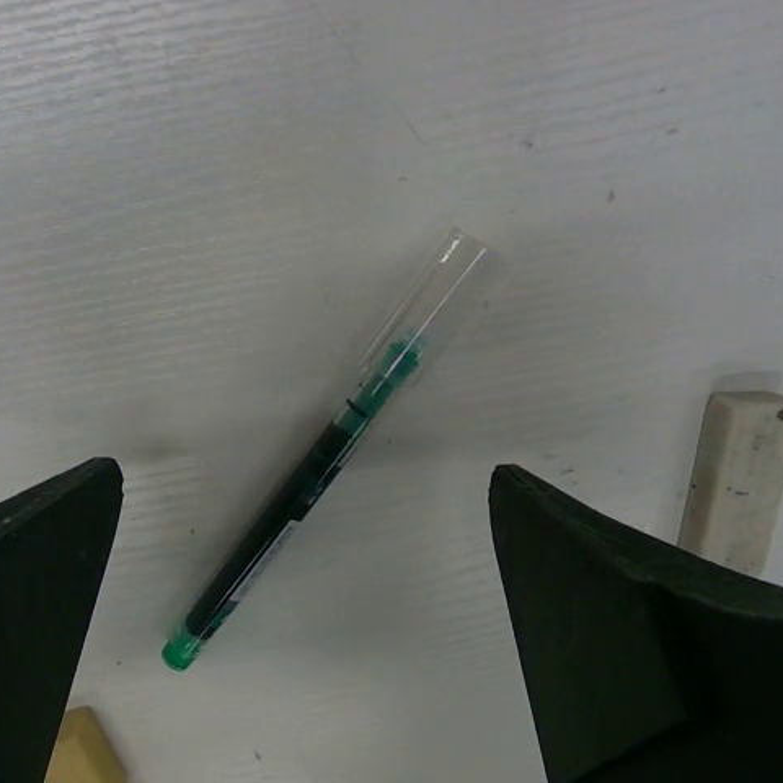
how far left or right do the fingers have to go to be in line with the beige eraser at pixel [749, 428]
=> right by 4.6 inches
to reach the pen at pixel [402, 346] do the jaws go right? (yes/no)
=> yes
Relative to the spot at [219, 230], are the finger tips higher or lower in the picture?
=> lower
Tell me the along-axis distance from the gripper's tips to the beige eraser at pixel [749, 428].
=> about 0.7 inches
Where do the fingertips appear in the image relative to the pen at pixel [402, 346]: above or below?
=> below
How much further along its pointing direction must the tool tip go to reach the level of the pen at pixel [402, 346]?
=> about 1.1 inches
